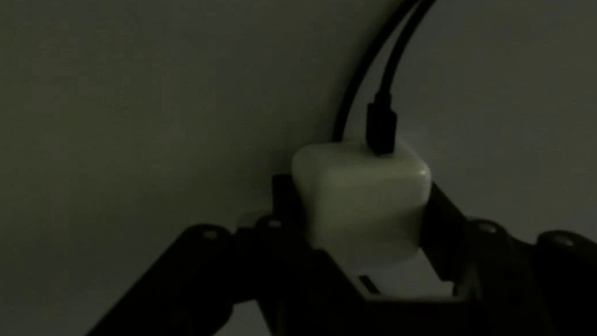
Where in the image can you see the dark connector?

[381, 125]

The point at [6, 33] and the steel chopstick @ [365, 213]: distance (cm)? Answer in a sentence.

I don't see the steel chopstick anywhere in the frame.

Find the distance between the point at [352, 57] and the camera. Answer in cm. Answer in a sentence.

The image puts the point at [352, 57] at a depth of 15.0 cm.

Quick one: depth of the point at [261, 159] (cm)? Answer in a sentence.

The z-distance from the camera to the point at [261, 159] is 16.6 cm.

